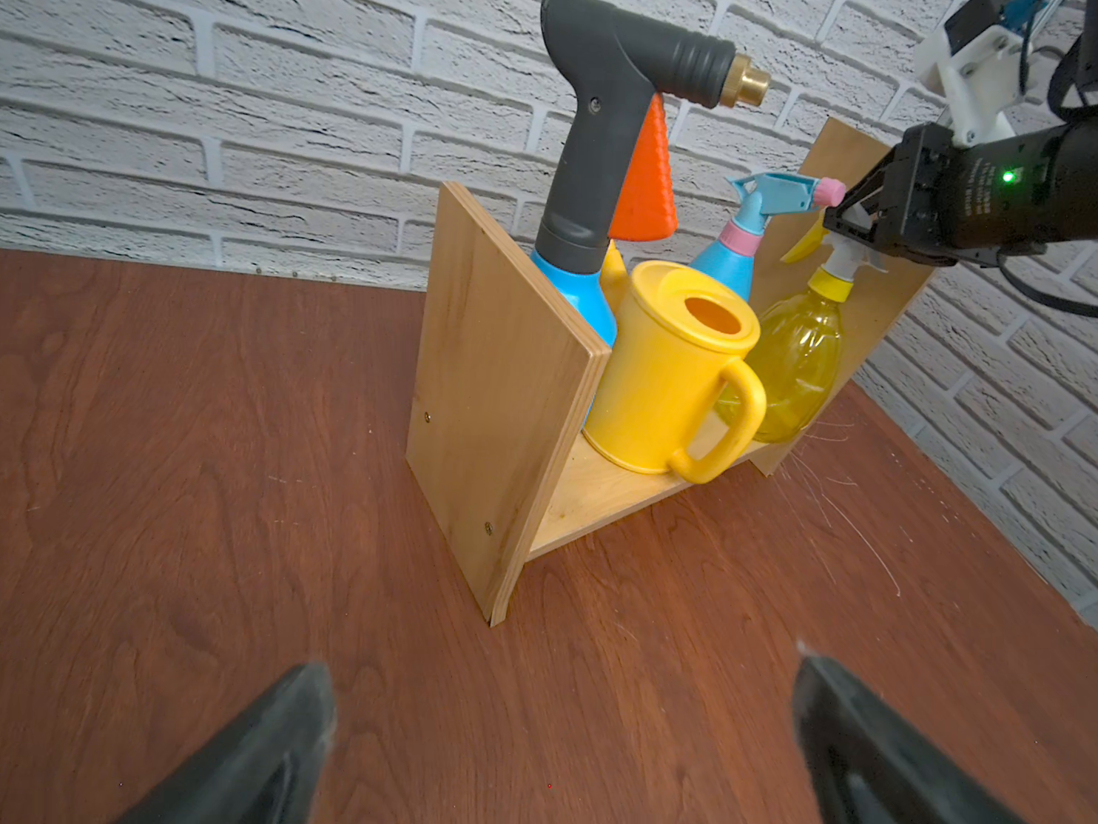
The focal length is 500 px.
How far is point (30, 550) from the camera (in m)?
0.286
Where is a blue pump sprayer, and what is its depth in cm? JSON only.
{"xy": [772, 192], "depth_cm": 35.8}
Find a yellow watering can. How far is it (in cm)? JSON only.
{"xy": [689, 328], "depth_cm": 30.4}
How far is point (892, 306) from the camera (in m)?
0.423
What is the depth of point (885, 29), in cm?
58.2
